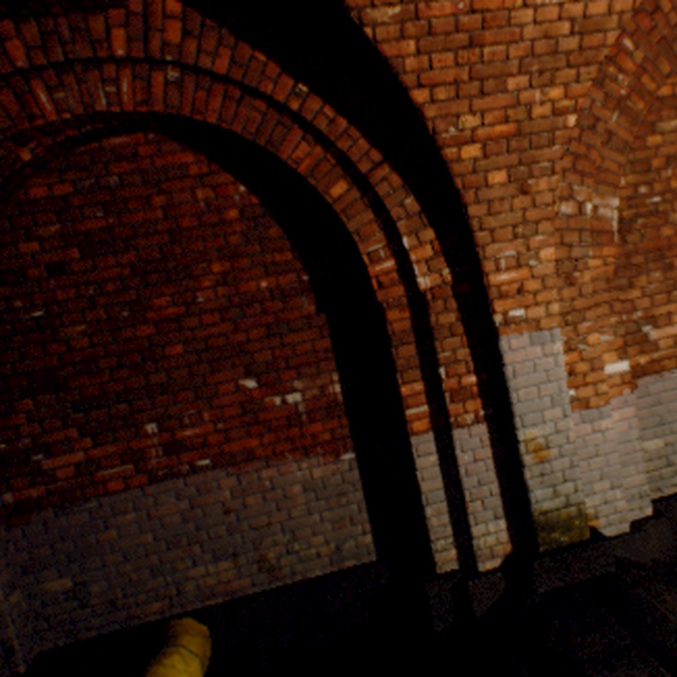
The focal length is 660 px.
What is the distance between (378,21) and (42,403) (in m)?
3.59

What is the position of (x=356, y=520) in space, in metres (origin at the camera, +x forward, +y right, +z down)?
(5.44, 0.17, 1.50)

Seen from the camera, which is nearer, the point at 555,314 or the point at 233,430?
the point at 555,314

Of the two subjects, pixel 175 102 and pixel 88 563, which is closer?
pixel 175 102

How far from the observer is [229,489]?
5.36 metres

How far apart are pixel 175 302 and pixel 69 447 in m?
1.33

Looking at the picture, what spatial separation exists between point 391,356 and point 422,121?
167 centimetres

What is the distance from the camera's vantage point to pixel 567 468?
14.9 feet

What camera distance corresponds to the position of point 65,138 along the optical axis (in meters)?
4.87

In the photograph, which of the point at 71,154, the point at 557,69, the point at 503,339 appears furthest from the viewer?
the point at 71,154

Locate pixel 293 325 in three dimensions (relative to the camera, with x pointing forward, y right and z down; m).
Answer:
(5.32, -0.31, -0.09)

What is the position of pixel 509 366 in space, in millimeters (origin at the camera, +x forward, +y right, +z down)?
(4449, 1196, 200)

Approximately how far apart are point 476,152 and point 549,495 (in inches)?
94.8

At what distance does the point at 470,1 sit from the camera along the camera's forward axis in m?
3.64

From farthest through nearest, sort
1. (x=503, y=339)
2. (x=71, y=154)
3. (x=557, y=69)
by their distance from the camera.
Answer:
(x=71, y=154) > (x=503, y=339) > (x=557, y=69)

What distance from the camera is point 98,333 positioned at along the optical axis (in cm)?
525

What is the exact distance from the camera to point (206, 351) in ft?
17.4

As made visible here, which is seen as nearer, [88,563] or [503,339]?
[503,339]

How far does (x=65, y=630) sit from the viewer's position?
5.35 meters

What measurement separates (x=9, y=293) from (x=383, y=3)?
3359 mm

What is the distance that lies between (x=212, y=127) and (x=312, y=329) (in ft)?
5.28

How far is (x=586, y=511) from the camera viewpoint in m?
4.78

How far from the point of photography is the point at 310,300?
5320 mm
